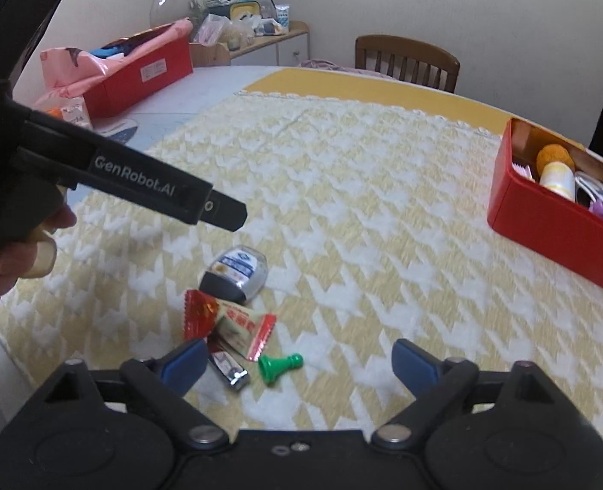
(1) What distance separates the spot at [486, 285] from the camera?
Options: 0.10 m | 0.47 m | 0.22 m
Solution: 0.22 m
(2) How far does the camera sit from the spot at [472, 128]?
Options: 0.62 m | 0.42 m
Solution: 0.42 m
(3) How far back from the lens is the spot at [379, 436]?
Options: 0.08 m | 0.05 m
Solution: 0.05 m
